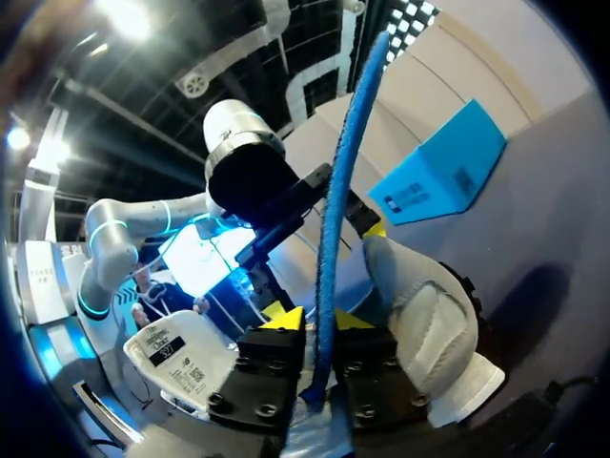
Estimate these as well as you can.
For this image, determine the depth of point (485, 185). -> 27.9 centimeters or so.
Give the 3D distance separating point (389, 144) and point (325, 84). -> They're about 417.7 centimeters apart.
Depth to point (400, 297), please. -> The camera is 10.1 centimeters from point (400, 297).
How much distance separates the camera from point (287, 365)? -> Around 6.6 centimeters.
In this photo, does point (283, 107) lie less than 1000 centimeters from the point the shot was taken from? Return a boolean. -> true
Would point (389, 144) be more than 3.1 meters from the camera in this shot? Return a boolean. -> false
